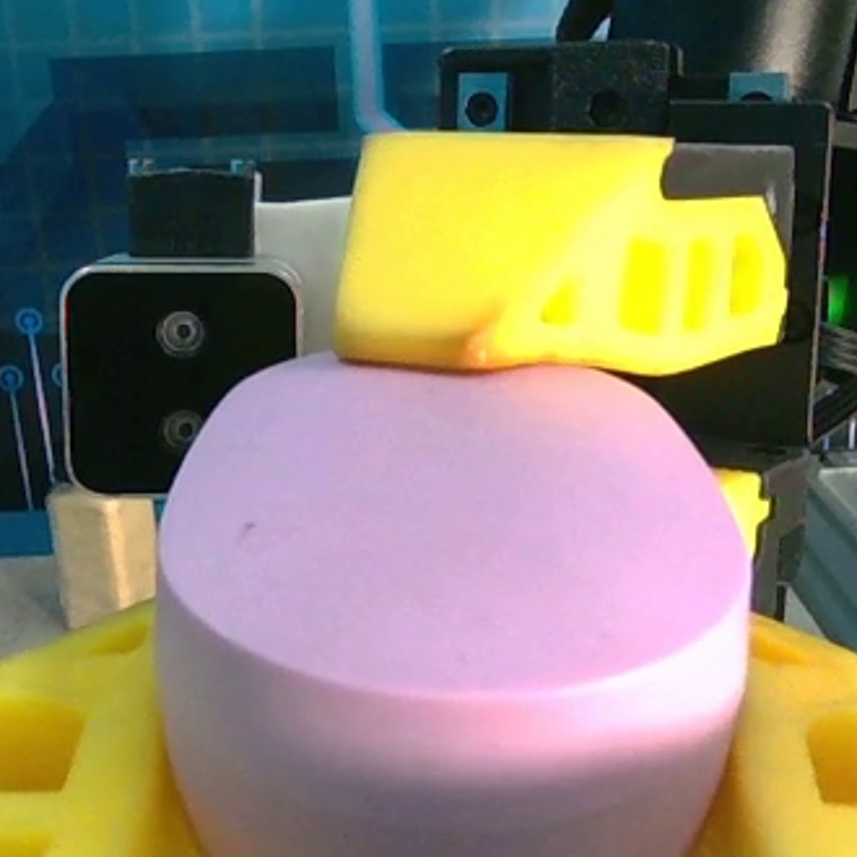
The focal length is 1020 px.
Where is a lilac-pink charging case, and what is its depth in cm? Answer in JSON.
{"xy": [453, 598], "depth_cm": 6.2}
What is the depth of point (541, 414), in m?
0.08
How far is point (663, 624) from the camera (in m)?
0.06
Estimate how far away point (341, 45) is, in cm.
61.8
